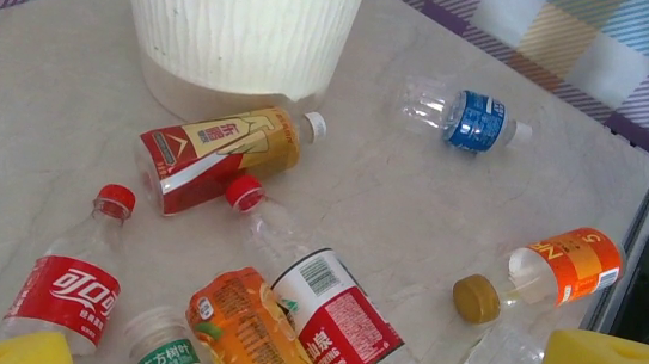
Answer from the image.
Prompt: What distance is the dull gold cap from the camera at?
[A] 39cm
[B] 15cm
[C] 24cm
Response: [A]

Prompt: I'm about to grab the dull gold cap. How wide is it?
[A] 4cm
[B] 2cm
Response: [A]

